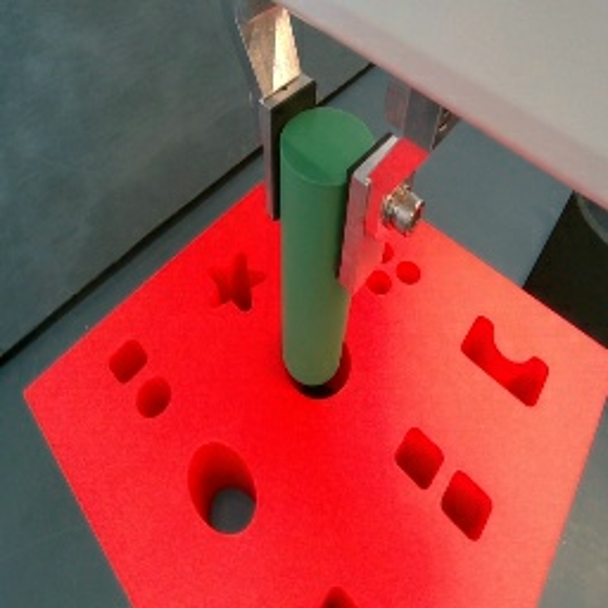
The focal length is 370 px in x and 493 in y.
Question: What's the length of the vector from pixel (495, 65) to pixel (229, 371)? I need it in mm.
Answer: 165 mm

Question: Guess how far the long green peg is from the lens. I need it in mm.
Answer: 136 mm

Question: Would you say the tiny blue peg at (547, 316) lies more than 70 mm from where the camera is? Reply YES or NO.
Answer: no tiny blue peg in view

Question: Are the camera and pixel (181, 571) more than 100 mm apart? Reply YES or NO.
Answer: YES

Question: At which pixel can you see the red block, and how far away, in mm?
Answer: (167, 476), 174 mm

